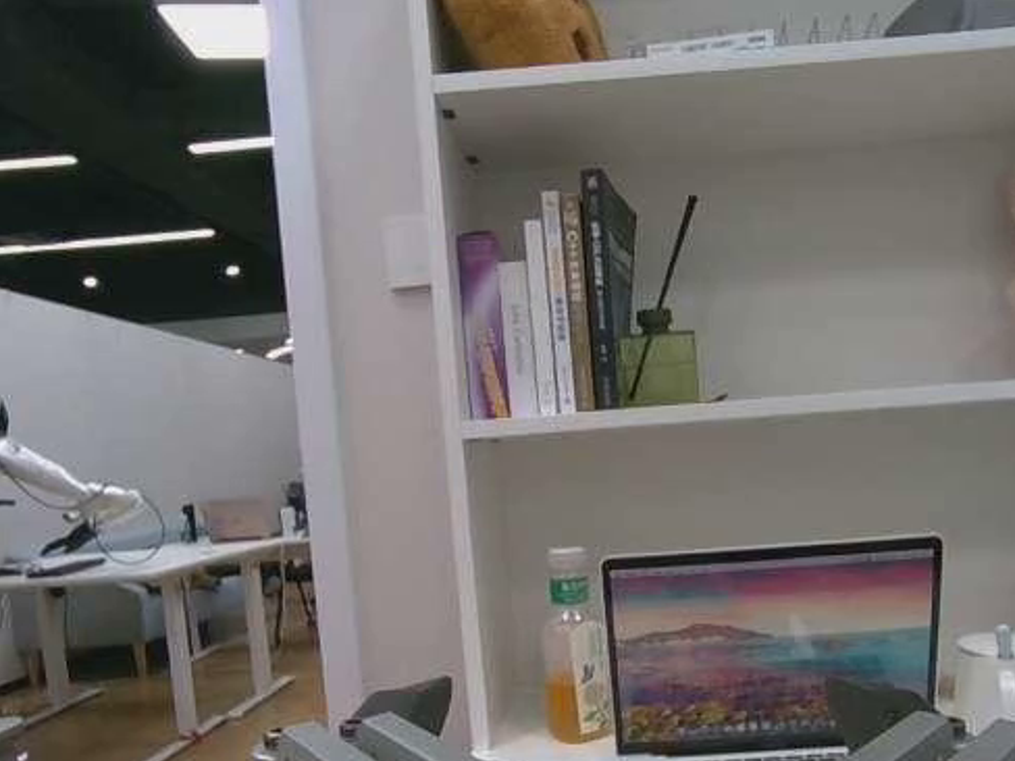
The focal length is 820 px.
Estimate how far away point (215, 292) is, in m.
6.30
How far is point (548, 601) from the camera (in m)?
1.08
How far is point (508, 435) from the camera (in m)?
0.83
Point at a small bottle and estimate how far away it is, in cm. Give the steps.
Position in the image: (579, 707)
Endpoints: (571, 547), (580, 740)
Size in the image = √((580 - 571)² + (740 - 547)²) = 193 px
Actual size ≈ 20.2 cm
Distance from the camera = focal length · actual size / size in the image = 820 · 20.2 / 193 = 85.8 cm
